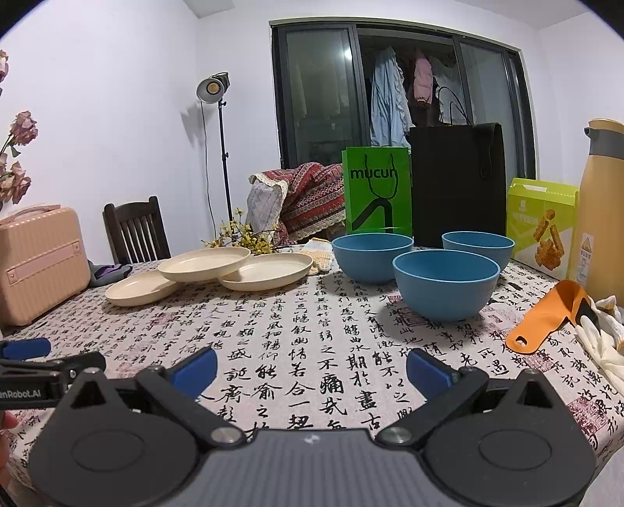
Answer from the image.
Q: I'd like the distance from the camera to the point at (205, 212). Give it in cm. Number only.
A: 209.1
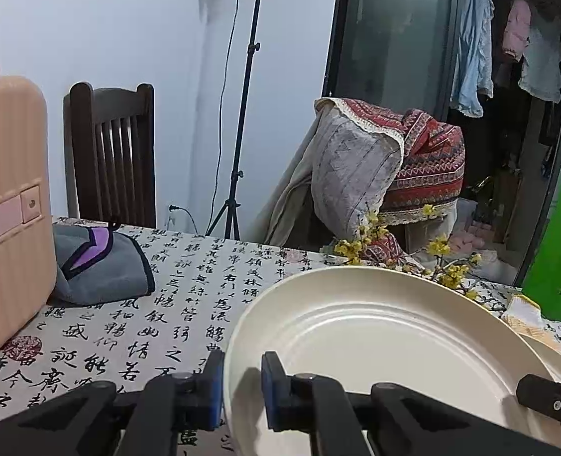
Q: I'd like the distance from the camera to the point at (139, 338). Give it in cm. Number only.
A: 33.9
